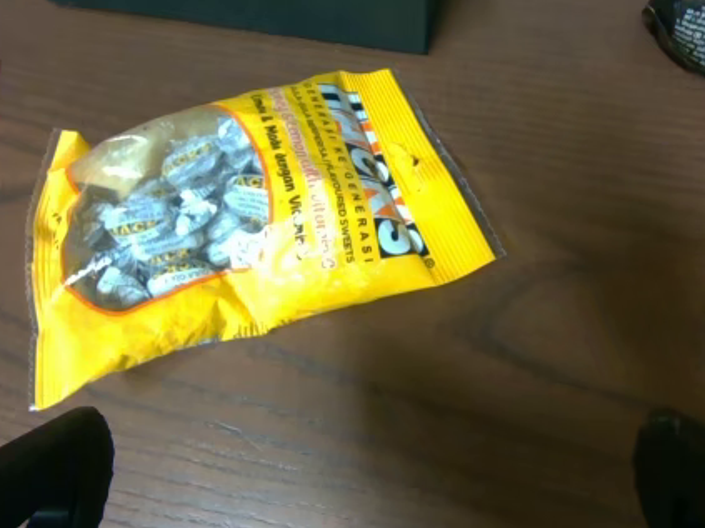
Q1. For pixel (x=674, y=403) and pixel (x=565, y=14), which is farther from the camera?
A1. pixel (x=565, y=14)

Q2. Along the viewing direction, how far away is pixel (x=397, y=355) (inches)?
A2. 8.0

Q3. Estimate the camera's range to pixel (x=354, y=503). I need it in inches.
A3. 7.4

